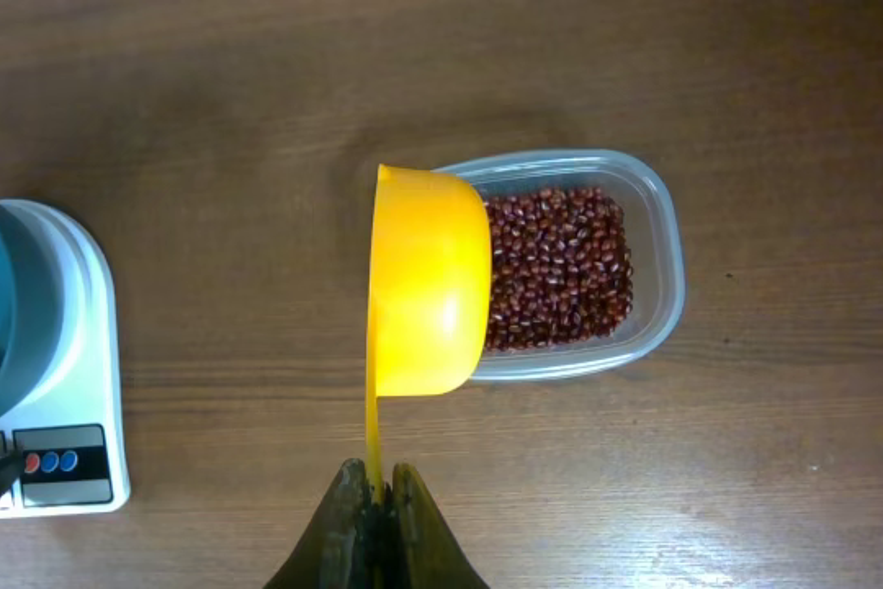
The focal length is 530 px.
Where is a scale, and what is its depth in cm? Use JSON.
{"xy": [61, 426], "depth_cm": 36.5}
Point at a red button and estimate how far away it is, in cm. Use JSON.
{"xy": [33, 460], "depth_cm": 36.6}
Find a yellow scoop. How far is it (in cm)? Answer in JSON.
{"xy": [432, 256], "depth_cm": 12.7}
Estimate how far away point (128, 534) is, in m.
0.375
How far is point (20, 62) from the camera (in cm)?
41.5
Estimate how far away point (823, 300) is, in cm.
33.9
